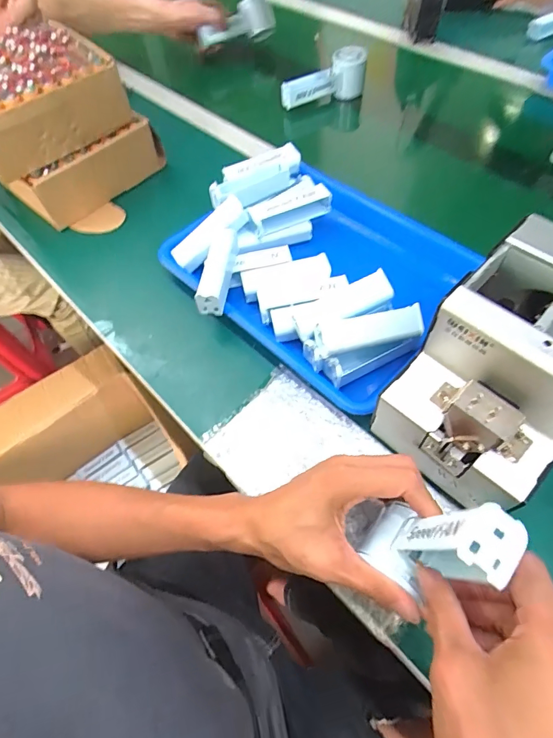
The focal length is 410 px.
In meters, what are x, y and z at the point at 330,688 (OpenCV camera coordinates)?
(0.065, 0.386, 0.501)

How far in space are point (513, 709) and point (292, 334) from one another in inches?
13.15

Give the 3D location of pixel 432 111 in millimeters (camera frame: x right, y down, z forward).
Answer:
(401, -660, 1063)

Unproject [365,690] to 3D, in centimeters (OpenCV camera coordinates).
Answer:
(10.8, 39.0, 50.3)

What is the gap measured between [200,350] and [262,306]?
0.281 ft

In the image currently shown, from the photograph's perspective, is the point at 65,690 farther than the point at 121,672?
No

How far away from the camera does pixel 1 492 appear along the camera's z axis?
1.201 feet

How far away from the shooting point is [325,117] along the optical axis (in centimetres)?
72.1

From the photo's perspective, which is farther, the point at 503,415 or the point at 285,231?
the point at 285,231

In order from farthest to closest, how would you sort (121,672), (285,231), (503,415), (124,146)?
(124,146) → (285,231) → (503,415) → (121,672)

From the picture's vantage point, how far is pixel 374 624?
0.320 metres

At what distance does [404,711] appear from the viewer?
48.2cm

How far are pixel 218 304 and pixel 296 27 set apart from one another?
2.230 feet

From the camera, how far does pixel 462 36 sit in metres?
0.803

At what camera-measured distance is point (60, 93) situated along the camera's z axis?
0.495 m

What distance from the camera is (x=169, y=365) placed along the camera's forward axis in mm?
462

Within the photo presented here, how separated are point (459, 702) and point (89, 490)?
30.9 centimetres

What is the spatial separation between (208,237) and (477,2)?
79.1cm

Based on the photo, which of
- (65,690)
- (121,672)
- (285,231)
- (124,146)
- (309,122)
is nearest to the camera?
(65,690)

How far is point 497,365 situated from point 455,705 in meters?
0.215

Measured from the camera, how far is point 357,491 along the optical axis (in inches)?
11.30

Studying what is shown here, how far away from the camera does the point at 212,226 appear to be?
48.8 cm

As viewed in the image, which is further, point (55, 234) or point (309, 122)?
point (309, 122)
